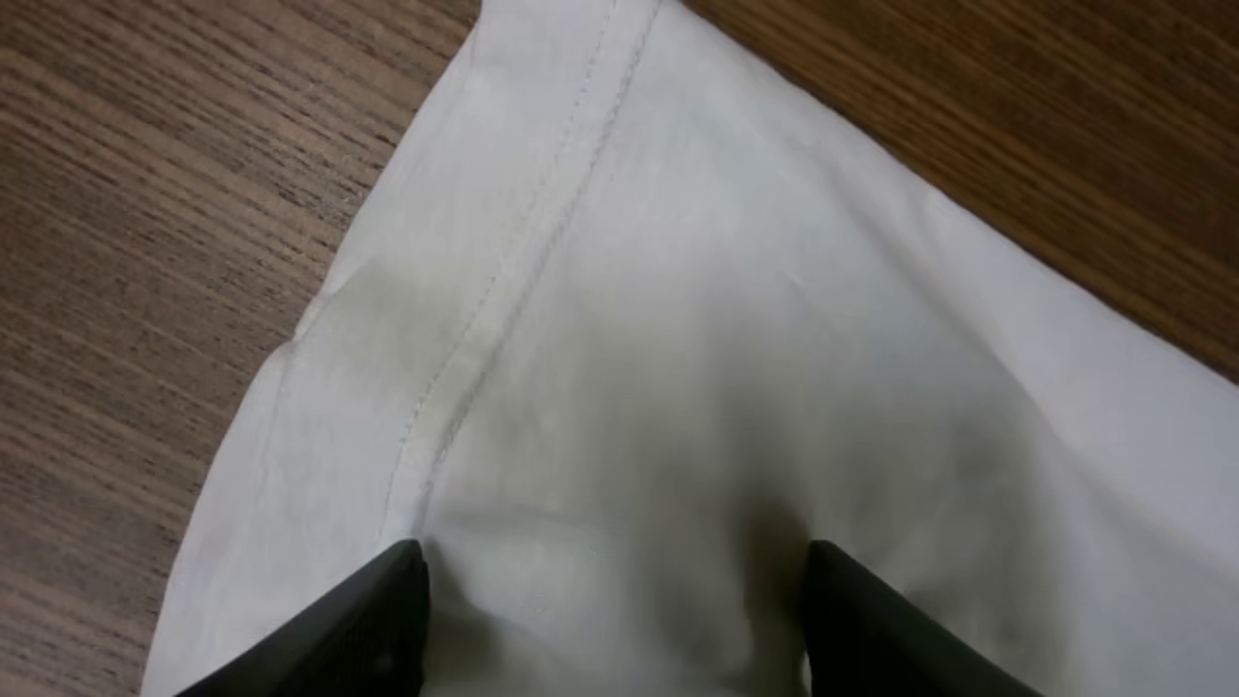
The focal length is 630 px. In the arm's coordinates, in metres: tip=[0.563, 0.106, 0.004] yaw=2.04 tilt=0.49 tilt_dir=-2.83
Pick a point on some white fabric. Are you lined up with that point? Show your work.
White fabric: at (672, 351)
Spot straight below the gripper: (612, 562)
Offset right in the picture: about 0.009 m
Offset up in the picture: about 0.033 m
Picture right, in the arm's axes = (cos(yaw), sin(yaw)) = (cos(2.04), sin(2.04)) = (-0.452, 0.892)
Picture up, in the arm's axes = (-sin(yaw), cos(yaw)) = (-0.892, -0.452)
Move = offset right * picture right + offset up * picture up = 0.009 * (-0.452, 0.892) + 0.033 * (-0.892, -0.452) = (-0.034, -0.007) m
Target = tip + move = (0.563, 0.106) + (-0.034, -0.007) = (0.529, 0.099) m
Distance to move = sqrt((-0.034)^2 + (-0.007)^2) = 0.035 m
Lined up (within 0.02 m)? 0.035 >= 0.02, so no
